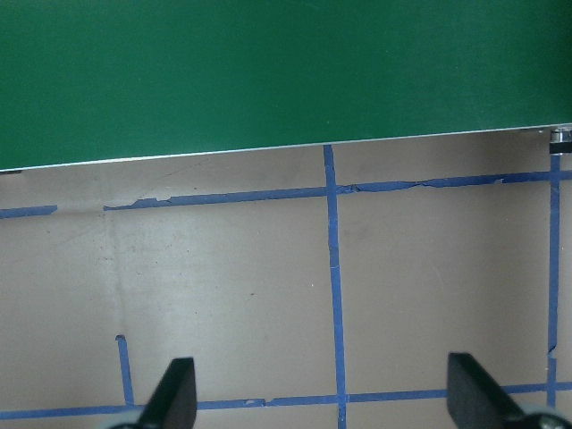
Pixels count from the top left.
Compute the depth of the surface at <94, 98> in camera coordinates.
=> 37.0 cm.
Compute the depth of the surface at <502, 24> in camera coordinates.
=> 35.5 cm.
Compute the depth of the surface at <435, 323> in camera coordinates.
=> 46.4 cm.
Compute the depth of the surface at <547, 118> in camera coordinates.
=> 36.4 cm.
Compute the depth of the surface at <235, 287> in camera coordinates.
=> 46.4 cm.
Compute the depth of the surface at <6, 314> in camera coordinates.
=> 47.3 cm.
